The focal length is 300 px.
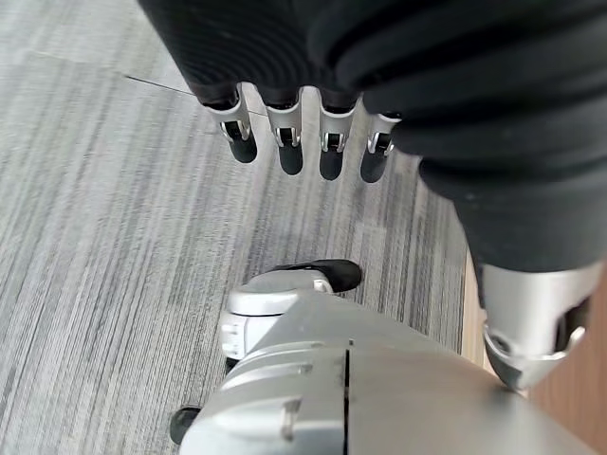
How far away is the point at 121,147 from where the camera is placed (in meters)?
0.586

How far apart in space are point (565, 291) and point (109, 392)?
64.9cm

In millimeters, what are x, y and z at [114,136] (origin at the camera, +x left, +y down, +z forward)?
(388, -211, 588)

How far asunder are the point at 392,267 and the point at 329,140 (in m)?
0.520

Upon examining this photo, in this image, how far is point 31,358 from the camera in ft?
1.630

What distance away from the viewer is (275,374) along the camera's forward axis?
0.347 ft

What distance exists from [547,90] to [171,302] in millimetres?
604

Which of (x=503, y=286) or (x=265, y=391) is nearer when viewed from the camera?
(x=503, y=286)

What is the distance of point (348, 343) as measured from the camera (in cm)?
9.1

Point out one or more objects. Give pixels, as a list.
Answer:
- carpet [96,238]

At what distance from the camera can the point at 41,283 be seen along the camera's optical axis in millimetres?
519

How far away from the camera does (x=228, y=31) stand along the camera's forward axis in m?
0.065

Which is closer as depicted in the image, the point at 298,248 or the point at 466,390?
the point at 466,390

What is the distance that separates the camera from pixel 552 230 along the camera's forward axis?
0.175ft

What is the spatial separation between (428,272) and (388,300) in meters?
0.116

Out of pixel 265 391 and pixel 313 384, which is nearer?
pixel 313 384

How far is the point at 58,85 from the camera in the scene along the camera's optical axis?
1.919 feet

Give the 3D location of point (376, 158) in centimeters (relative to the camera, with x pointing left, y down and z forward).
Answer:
(-4.0, -5.2, 18.3)
